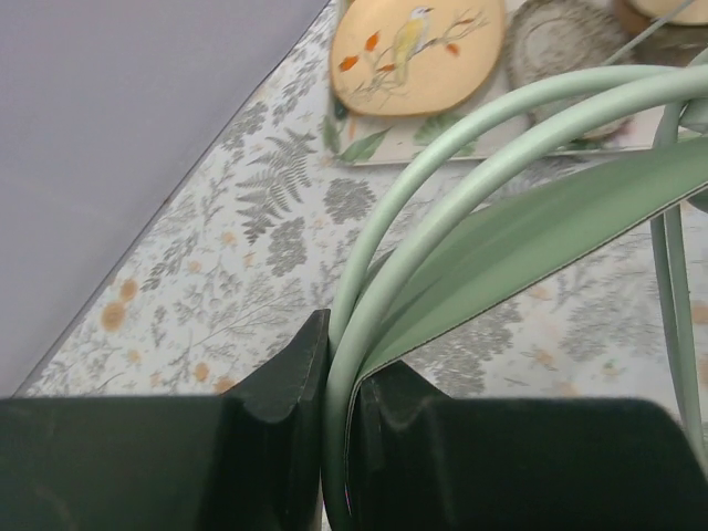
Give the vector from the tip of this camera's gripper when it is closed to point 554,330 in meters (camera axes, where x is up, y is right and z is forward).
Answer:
(-0.040, 0.200, 0.261)

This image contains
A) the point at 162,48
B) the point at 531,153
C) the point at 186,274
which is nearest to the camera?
the point at 531,153

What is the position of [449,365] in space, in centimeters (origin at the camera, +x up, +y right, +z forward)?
(-9.6, 10.4, 43.2)

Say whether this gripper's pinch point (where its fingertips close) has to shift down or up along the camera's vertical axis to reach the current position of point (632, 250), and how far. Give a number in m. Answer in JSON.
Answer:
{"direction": "up", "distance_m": 0.036}

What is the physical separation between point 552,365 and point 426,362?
0.118 metres

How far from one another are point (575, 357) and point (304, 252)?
30.1cm

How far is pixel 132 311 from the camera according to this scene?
1.866 ft

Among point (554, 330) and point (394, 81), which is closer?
point (554, 330)

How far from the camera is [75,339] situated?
589 millimetres

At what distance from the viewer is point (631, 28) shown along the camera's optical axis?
1.327 feet

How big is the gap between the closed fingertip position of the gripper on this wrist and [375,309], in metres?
0.053

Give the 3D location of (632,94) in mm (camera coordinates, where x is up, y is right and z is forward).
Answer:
(36, 59, 88)

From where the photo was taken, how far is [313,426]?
82 mm

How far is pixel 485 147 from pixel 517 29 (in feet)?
0.443

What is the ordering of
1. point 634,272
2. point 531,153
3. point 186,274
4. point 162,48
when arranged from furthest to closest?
1. point 186,274
2. point 162,48
3. point 634,272
4. point 531,153

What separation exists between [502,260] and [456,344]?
0.348 m

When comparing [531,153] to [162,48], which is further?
[162,48]

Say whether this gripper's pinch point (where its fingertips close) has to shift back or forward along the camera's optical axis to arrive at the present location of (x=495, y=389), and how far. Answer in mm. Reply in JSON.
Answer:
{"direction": "forward", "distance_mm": 265}

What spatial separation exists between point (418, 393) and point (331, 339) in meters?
0.036

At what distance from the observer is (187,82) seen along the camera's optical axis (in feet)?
1.742

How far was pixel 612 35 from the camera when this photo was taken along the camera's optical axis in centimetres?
43.7

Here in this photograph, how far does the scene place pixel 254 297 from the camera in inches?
20.34

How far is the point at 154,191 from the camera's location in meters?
0.592

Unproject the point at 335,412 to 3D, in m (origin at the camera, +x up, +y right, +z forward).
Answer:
(-0.031, -0.002, 0.095)

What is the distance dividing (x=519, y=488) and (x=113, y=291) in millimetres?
647

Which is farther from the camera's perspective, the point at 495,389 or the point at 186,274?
the point at 186,274

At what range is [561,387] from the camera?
1.304 feet
